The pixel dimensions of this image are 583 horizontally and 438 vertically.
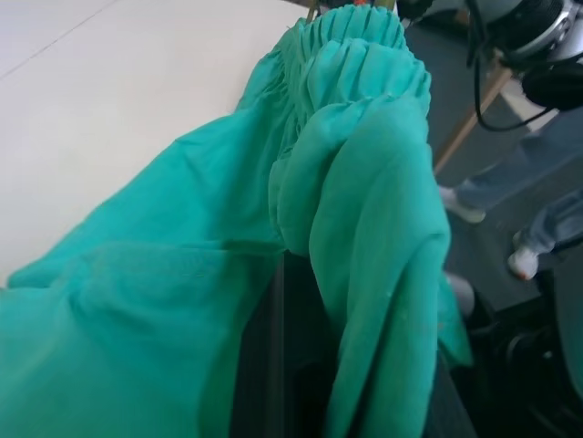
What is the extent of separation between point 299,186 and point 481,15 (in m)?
0.324

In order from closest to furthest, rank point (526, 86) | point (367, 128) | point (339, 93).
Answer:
point (367, 128), point (339, 93), point (526, 86)

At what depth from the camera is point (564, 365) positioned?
0.881 feet

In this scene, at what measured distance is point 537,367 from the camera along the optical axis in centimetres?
30.8

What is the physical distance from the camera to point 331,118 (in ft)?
0.234

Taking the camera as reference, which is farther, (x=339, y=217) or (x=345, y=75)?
(x=345, y=75)

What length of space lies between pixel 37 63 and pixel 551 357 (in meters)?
0.526

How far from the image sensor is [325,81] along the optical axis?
0.094 metres

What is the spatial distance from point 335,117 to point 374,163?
1.6cm

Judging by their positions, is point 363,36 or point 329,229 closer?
point 329,229

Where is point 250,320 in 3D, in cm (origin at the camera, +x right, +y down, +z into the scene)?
(-0.7, 1.8, 6.6)

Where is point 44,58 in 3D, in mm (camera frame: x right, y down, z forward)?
(-239, -157, 343)

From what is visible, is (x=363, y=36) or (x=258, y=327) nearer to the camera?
(x=258, y=327)

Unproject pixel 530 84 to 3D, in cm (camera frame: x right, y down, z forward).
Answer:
(17.8, -10.2, 26.5)

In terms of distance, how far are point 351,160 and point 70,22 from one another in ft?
1.548

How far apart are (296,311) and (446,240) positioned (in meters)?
0.027

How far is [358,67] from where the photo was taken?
3.68 inches

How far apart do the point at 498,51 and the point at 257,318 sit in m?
0.353

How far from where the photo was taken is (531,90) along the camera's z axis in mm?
267

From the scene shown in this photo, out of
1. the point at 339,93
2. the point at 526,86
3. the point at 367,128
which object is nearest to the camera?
the point at 367,128

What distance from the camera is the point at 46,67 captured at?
335 mm

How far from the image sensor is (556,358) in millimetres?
282

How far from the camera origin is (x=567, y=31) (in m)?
0.292
